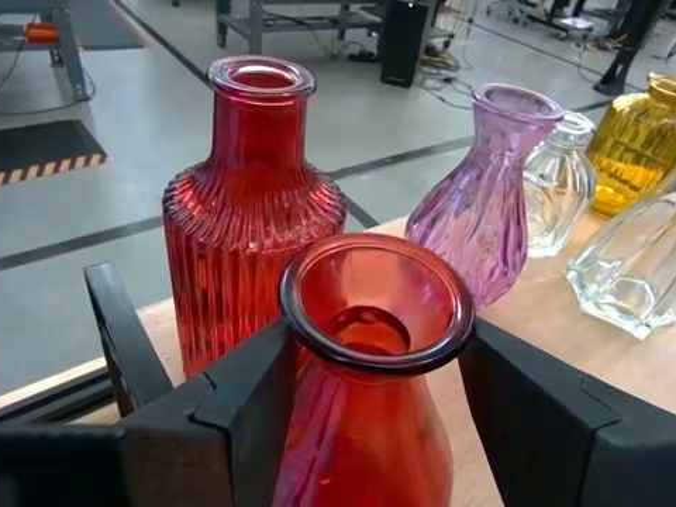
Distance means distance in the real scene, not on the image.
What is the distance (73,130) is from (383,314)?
8.444 feet

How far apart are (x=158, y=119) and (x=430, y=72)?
7.147 feet

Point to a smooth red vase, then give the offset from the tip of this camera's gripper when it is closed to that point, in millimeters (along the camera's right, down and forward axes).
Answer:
[366, 369], offset (-6, 2, -22)

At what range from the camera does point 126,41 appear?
321.4cm

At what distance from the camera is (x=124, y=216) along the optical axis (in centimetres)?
180.1

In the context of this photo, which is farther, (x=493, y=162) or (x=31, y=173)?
(x=31, y=173)

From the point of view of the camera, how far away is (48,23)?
2300mm

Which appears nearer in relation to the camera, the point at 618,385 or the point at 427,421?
the point at 427,421

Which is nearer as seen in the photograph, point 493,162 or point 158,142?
point 493,162

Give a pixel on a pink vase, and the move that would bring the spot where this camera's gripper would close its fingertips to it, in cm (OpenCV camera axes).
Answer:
[482, 197], offset (5.1, -4.4, 8.7)

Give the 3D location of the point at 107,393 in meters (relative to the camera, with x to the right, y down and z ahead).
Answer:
(-0.165, 0.101, 0.327)

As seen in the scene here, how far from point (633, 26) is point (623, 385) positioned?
461.3 centimetres

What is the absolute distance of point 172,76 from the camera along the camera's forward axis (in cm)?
289.8

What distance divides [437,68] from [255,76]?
12.764ft

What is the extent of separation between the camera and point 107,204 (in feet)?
6.044

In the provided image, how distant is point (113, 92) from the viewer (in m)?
2.615

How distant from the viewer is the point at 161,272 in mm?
1592

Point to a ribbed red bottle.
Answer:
[249, 211]

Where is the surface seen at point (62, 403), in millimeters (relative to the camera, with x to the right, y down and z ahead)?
(-191, 104, 316)

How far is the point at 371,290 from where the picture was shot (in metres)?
0.112
